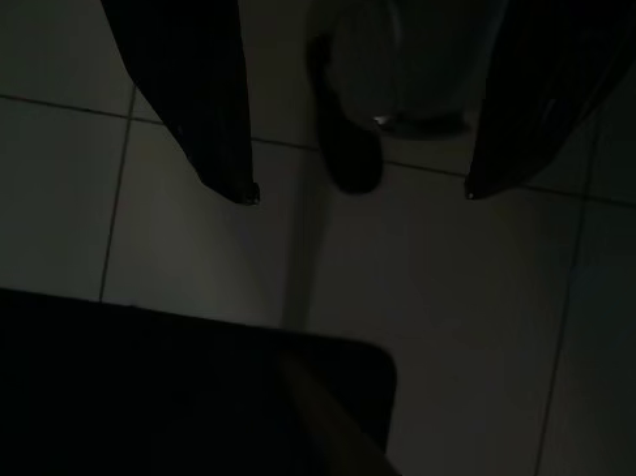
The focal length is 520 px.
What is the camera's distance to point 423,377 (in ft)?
2.243

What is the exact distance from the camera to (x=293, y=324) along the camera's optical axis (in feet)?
2.222

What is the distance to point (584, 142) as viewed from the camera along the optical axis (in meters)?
0.689

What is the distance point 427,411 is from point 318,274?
0.237m

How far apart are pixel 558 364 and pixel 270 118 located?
50.9cm

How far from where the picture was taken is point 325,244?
678 millimetres

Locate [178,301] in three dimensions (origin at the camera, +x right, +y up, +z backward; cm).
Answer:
(-18.3, -8.5, -67.6)

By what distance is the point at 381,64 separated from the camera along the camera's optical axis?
0.289 metres

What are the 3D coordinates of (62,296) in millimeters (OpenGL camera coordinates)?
(-336, -78, -673)

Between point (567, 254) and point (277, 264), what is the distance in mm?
389

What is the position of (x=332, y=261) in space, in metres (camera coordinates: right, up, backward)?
(0.019, -0.032, -0.678)

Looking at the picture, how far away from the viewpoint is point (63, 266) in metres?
0.676

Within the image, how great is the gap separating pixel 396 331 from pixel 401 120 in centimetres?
42.8

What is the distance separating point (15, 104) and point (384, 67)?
585 mm

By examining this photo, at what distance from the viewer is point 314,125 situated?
0.677 metres

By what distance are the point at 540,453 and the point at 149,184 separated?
63.9cm

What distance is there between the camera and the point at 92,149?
67.4 cm

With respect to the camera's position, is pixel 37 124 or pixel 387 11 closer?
pixel 387 11

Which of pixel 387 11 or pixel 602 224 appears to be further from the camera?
pixel 602 224

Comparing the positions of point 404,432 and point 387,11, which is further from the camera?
point 404,432

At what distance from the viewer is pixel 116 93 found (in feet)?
2.211
